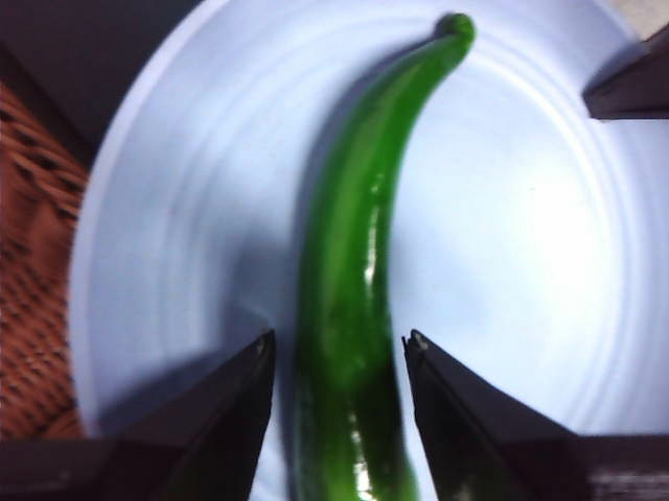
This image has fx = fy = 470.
Q1. Quick one: depth of the pepper? (in metres)
A1. About 0.125 m

Q2. I need to know whether the plate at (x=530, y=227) is less than 0.04 m from the hand's fingertips. Write 1 for yes and 0 for no.
A2. 0

Q3. Give the up/down error between the gripper's forward axis and the pepper, measured in the wrist camera view. (in metres)
A3. 0.020 m down

Q4. Which way is the pepper from the fingertips, left or right, and how far? (in metres)
A4. 0.002 m right

